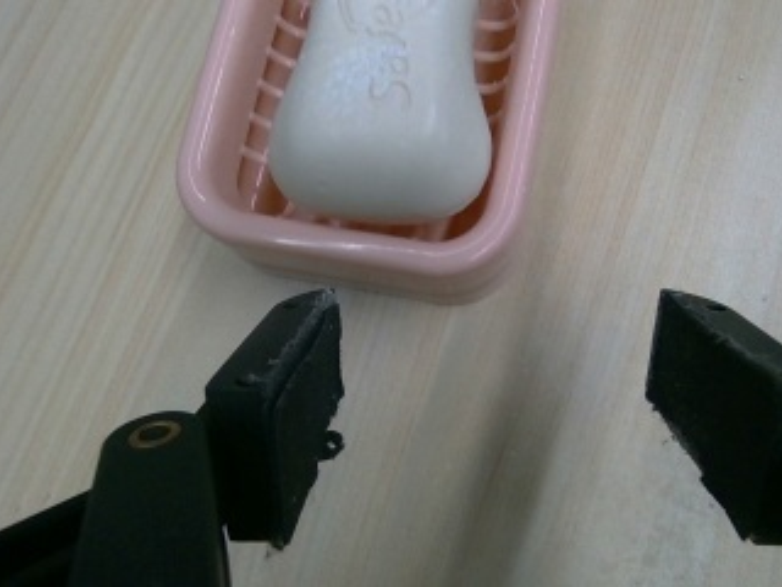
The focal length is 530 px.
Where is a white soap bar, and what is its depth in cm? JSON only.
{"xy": [380, 138], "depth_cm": 11.0}
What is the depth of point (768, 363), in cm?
7.2
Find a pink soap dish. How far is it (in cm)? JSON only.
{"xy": [436, 262], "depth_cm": 11.9}
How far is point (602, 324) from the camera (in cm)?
14.7
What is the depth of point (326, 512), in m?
0.14
